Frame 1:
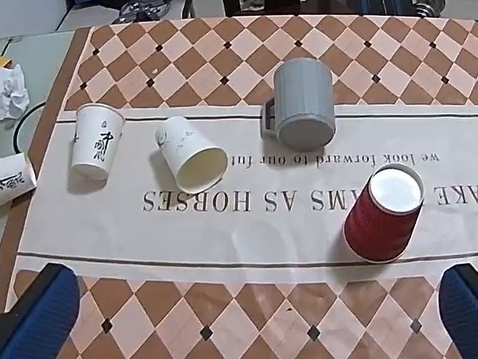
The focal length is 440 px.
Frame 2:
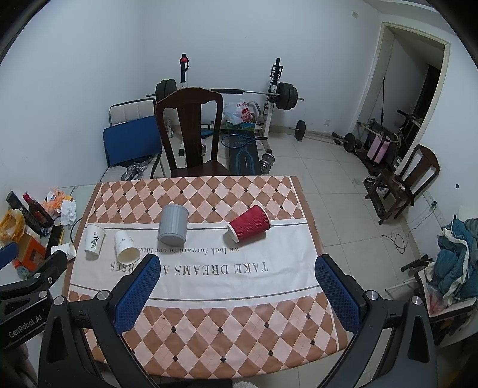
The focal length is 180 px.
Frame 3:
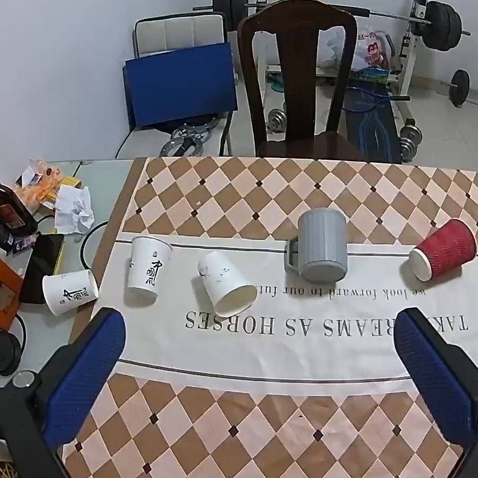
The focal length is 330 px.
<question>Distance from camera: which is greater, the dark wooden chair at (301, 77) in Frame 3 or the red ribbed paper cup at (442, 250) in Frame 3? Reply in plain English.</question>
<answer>The dark wooden chair, by depth.</answer>
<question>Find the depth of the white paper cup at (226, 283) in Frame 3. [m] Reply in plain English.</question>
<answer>It's about 0.468 meters away.</answer>
